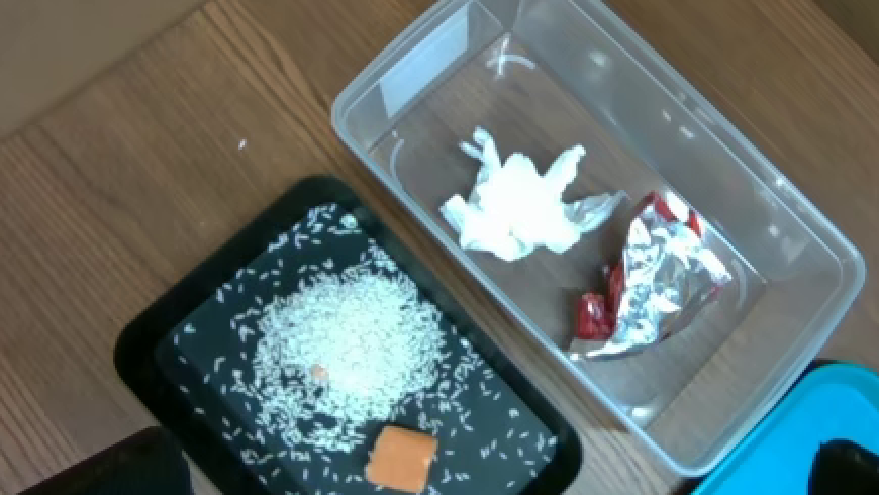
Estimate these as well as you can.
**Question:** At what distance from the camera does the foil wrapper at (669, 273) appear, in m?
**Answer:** ~0.445 m

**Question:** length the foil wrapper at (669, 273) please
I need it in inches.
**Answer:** ~4.8 in

